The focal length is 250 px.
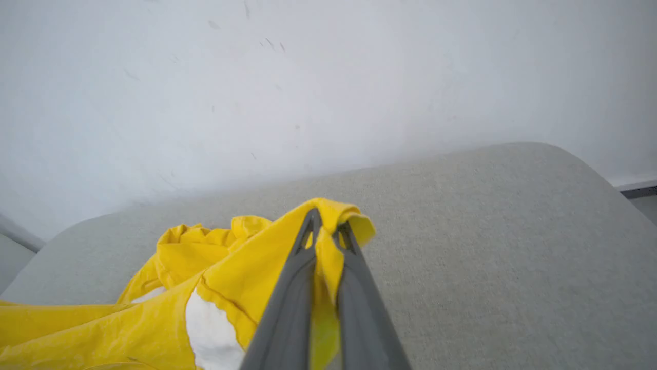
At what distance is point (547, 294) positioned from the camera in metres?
0.228

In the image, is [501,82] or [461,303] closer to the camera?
[461,303]

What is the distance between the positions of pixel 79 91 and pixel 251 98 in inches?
13.80

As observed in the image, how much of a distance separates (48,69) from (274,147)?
0.454 m

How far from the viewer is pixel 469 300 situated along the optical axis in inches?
9.43

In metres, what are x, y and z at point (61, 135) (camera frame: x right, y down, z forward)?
(-0.614, -0.112, 0.563)

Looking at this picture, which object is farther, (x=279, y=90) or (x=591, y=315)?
(x=279, y=90)

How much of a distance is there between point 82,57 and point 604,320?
2.640 ft

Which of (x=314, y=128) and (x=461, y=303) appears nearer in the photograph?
(x=461, y=303)

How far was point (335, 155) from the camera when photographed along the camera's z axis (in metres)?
0.573

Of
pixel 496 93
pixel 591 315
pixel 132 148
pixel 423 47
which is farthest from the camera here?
pixel 132 148

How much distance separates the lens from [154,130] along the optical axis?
1.783 feet

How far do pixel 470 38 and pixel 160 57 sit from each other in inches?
20.62

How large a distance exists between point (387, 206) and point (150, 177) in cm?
61.4

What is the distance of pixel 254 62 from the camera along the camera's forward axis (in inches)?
17.22

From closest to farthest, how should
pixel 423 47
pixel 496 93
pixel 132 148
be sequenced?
pixel 423 47 < pixel 496 93 < pixel 132 148

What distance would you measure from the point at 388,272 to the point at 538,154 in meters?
0.304

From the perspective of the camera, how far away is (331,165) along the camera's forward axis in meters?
0.592

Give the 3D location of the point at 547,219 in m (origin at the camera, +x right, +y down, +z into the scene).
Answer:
(0.256, 0.041, 0.285)

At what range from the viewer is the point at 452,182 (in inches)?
14.22

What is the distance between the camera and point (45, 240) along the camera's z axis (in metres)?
0.901

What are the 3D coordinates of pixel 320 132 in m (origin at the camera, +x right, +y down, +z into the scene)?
(-0.012, -0.107, 0.531)

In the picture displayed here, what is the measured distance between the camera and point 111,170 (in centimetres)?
63.4
